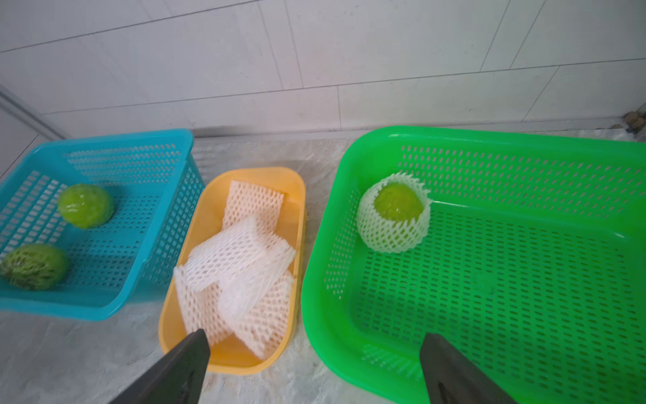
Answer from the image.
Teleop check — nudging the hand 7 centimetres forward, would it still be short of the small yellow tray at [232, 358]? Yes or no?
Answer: yes
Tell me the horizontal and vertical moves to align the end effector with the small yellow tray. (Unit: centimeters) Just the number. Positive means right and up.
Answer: -9.8, -17.5
